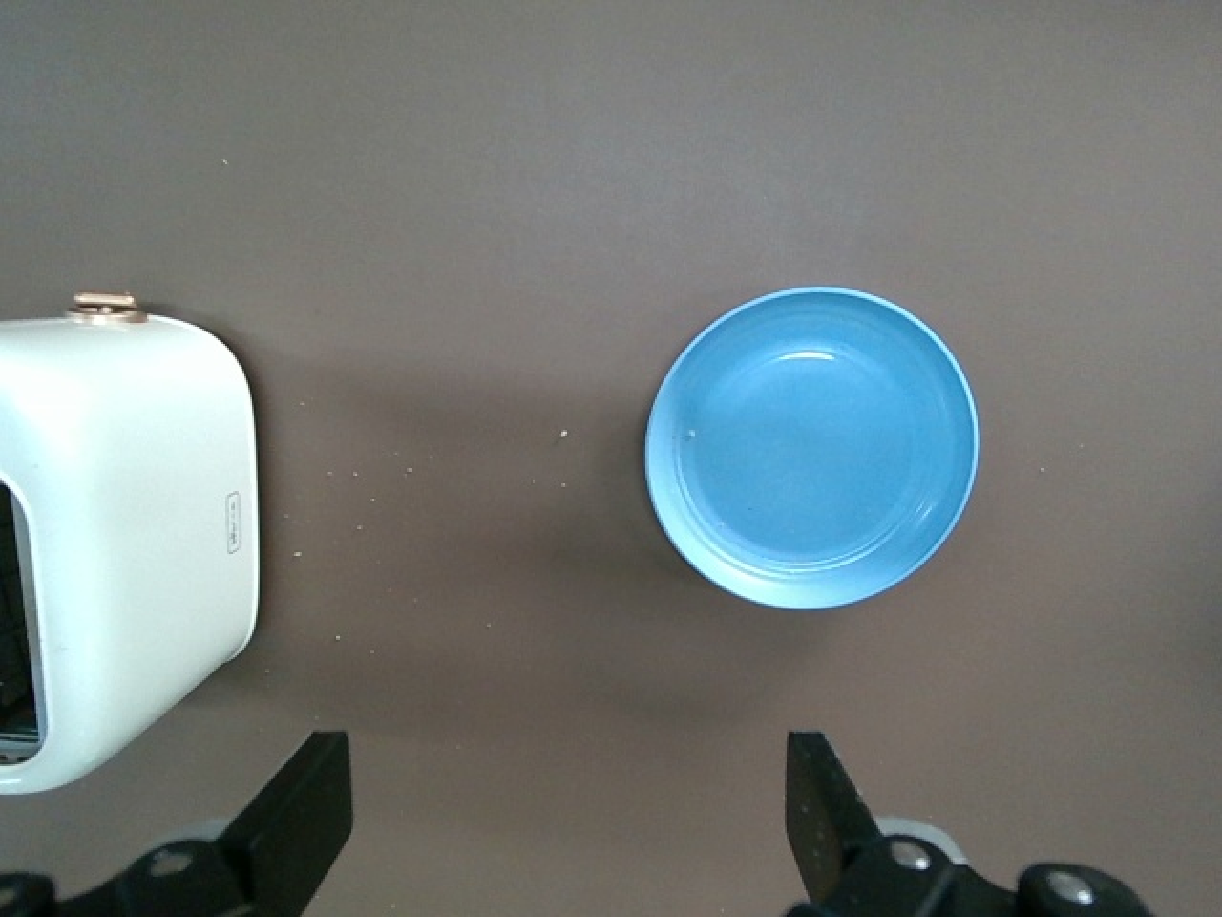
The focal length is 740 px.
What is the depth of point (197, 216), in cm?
44.6
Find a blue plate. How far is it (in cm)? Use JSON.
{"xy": [812, 440], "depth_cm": 46.0}
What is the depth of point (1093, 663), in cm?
49.7
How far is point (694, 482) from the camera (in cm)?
46.6
